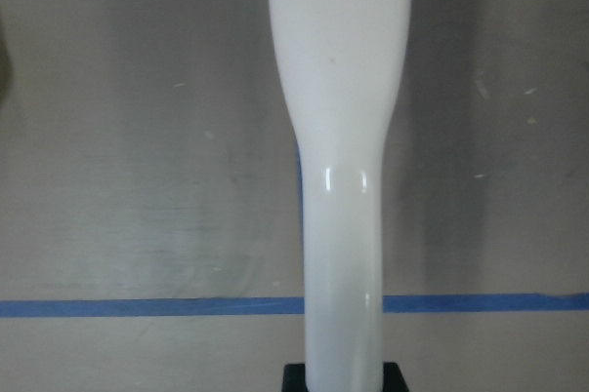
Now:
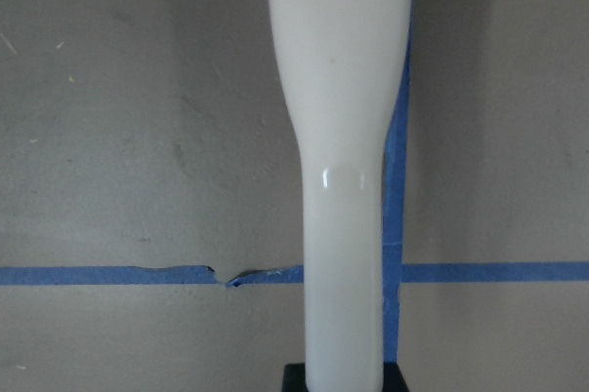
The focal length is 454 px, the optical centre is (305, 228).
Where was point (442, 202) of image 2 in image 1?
out of view
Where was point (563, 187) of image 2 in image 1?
out of view
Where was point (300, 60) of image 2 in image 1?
moved
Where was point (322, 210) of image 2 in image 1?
moved
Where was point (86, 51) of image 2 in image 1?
[546, 96]
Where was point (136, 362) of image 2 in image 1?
[500, 387]
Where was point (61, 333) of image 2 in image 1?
[433, 359]
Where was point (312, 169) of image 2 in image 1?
moved
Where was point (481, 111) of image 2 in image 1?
out of view
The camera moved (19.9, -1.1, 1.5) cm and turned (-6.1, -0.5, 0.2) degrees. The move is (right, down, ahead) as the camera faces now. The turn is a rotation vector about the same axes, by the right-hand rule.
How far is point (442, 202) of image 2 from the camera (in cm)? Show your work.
In image 1: out of view, so can't triangulate
Estimated depth ≈ 19.7 cm
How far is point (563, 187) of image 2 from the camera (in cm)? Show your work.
In image 1: out of view, so can't triangulate
Estimated depth ≈ 19.2 cm
